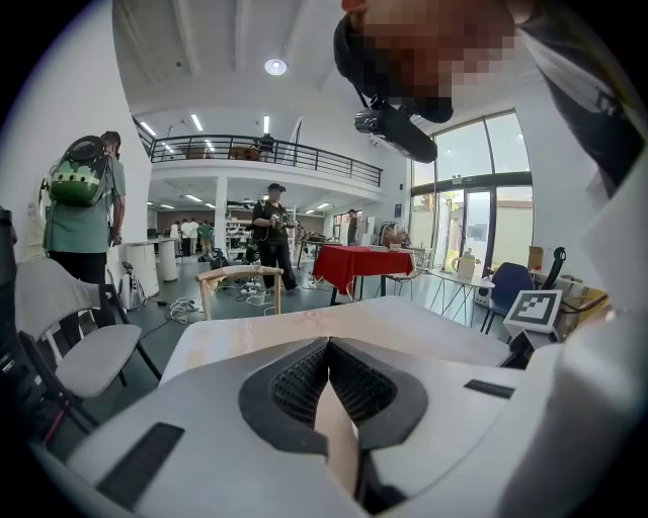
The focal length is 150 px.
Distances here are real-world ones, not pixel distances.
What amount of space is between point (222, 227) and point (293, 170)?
251.2 centimetres

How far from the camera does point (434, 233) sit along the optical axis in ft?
12.761

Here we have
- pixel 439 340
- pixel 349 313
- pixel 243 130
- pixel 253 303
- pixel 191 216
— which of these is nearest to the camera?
pixel 439 340

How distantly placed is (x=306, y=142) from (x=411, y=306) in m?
5.658

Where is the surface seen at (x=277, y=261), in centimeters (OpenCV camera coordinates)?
(-71.7, -1.1, 219.3)

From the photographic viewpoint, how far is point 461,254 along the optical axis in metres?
3.271

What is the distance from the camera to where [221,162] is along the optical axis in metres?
3.192

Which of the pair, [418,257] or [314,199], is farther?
[314,199]

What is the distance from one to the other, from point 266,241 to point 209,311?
1570 millimetres

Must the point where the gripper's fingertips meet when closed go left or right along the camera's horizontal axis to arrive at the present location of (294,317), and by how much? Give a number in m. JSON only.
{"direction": "left", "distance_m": 0.089}

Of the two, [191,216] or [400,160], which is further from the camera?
[191,216]

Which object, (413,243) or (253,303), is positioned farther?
(413,243)

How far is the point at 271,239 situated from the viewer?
202.1 cm

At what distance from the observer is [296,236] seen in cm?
460.0

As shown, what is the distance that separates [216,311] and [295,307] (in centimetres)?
92.1

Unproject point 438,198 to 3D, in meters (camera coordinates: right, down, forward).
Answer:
(3.267, -1.861, 3.733)

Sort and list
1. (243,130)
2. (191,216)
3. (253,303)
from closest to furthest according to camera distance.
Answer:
(253,303), (243,130), (191,216)

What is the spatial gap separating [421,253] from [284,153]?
16.500 ft

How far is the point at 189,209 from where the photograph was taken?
16.312 feet

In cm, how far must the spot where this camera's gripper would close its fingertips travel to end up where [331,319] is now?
27.4

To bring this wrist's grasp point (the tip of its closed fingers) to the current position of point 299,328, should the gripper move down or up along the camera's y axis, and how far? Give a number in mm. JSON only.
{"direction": "down", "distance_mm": 94}

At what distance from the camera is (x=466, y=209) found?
10.047ft

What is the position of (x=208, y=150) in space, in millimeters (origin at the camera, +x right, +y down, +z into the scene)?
(-3423, -3240, 3188)

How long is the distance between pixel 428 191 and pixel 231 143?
5.979 meters

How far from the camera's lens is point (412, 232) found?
180.26 inches

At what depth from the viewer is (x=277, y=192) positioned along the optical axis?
1.980 metres

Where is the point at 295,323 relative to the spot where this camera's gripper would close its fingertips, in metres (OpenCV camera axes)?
(-0.082, 0.089, 0.230)
